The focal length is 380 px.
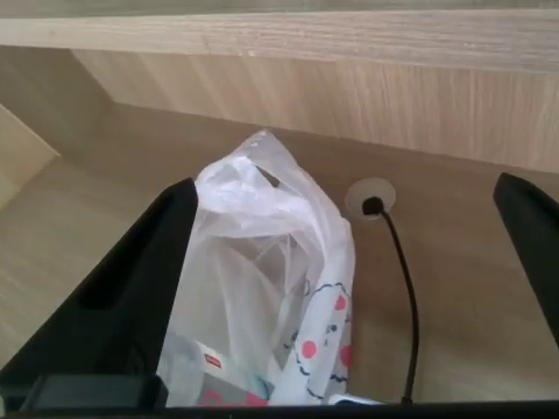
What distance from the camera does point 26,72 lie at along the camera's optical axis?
603 millimetres

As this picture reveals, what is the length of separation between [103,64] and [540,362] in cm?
67.8

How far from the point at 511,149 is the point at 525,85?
0.215 ft

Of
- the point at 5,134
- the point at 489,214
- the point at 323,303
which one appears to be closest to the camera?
the point at 323,303

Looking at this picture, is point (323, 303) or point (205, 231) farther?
point (205, 231)

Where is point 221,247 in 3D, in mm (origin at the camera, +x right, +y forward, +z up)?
(-57, 391, -38)

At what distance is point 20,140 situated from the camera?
25.11 inches

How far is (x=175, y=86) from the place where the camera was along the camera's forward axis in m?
0.552

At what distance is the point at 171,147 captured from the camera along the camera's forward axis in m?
0.588

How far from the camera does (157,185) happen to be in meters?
0.550

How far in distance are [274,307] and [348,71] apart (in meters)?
0.234

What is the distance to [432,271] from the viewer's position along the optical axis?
343 mm

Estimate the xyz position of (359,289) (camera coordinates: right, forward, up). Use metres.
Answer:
(0.076, 0.356, -0.076)

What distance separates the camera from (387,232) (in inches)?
14.96

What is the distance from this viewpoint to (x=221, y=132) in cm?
56.0

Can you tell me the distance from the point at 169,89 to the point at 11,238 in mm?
321

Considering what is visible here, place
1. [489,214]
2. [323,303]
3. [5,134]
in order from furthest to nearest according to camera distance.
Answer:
[5,134]
[489,214]
[323,303]

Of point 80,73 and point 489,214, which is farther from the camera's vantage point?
point 80,73

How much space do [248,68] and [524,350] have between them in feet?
1.275

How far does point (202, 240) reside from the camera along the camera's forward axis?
0.376 metres

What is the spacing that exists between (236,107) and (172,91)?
0.115 metres

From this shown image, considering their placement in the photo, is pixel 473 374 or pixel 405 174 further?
pixel 405 174

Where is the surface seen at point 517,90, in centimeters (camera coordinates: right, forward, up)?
(18.2, 27.3, 9.1)
